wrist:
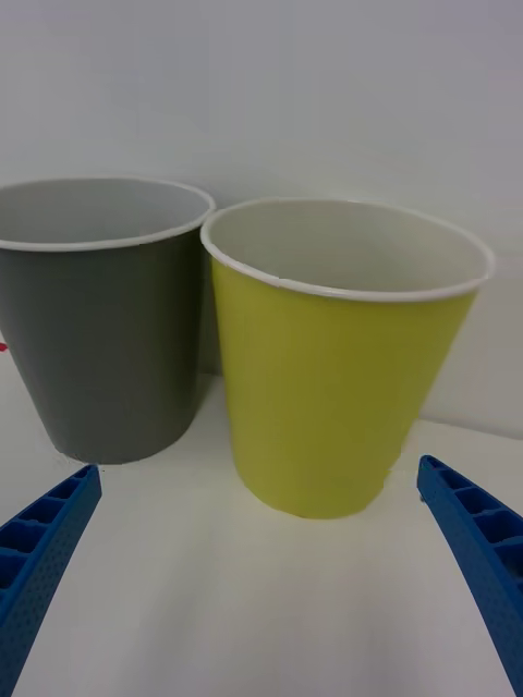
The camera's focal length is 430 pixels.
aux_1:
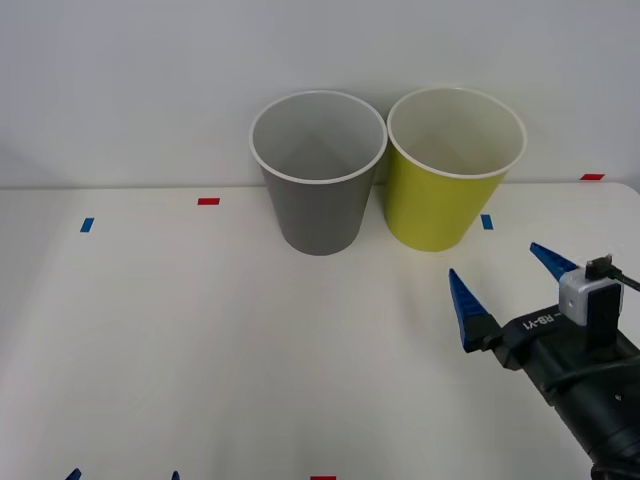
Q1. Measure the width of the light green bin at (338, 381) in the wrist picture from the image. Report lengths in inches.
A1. 6.8 inches.

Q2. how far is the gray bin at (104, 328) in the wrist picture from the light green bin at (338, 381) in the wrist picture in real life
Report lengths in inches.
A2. 6.9 inches.

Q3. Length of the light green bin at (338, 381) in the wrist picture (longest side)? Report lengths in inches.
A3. 10.7 inches.

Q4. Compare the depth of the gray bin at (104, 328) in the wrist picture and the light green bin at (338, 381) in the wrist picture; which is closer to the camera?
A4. The light green bin.

